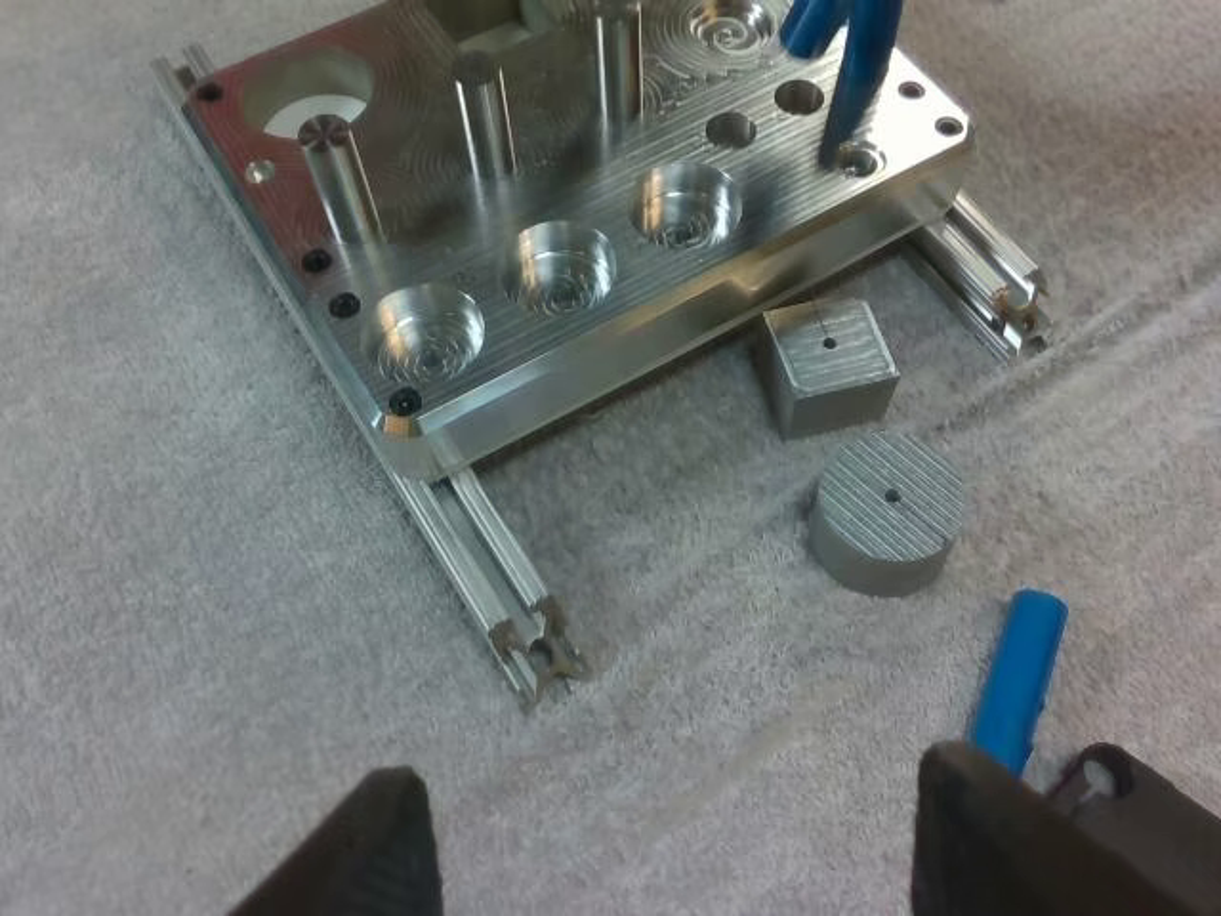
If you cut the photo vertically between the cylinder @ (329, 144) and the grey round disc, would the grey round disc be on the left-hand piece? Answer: no
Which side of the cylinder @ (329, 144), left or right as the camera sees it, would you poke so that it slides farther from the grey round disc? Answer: right
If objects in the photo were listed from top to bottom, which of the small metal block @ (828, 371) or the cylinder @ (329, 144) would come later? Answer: the small metal block
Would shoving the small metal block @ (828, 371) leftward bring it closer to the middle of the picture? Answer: yes
